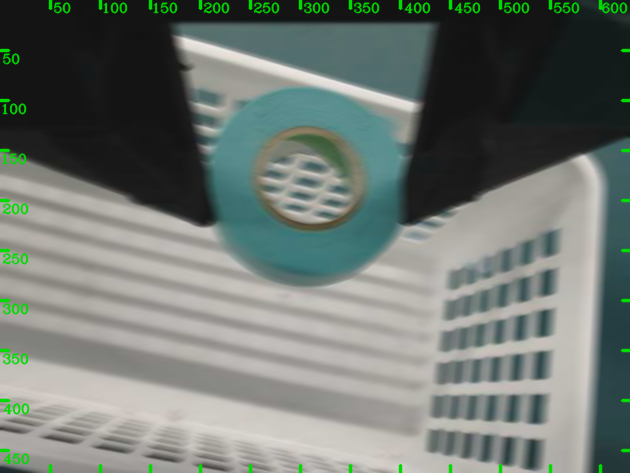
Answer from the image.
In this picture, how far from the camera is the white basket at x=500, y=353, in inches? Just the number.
10.3
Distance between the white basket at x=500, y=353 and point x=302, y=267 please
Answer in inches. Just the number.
5.5
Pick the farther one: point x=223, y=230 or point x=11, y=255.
point x=11, y=255
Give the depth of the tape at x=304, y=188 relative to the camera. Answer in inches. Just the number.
11.5
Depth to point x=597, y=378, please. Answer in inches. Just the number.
13.5
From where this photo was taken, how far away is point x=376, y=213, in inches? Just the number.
6.3
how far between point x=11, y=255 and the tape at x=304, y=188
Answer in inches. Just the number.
5.6
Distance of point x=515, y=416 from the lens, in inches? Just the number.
9.8
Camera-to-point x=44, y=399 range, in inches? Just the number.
10.8
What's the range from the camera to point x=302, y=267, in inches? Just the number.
6.0
